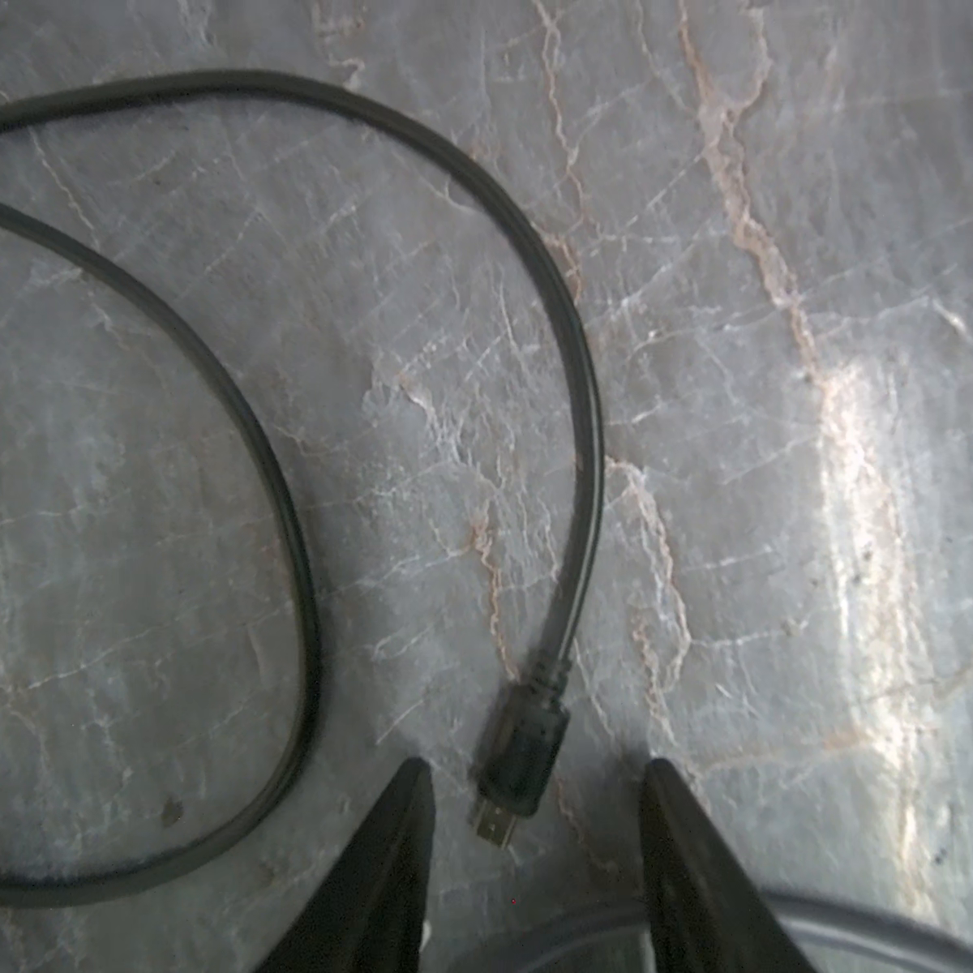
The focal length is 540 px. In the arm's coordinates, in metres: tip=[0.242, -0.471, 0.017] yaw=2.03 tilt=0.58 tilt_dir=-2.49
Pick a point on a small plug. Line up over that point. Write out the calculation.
Small plug: pixel (522, 751)
Where the gripper would land: (527, 787)
Offset right in the image ≈ 0.000 m
Offset up in the image ≈ 0.006 m
Image right, in the arm's axes = (cos(yaw), sin(yaw)) = (cos(2.03), sin(2.03)) = (-0.443, 0.896)
Image up, in the arm's axes = (-sin(yaw), cos(yaw)) = (-0.896, -0.443)
Move = offset right * image right + offset up * image up = 0.000 * (-0.443, 0.896) + 0.006 * (-0.896, -0.443) = (-0.005, -0.003) m
Target = tip + move = (0.242, -0.471) + (-0.005, -0.003) = (0.237, -0.474) m
Distance to move = sqrt((-0.005)^2 + (-0.003)^2) = 0.006 m
Lined up before moving (within 0.02 m)? 0.006 < 0.02, so yes
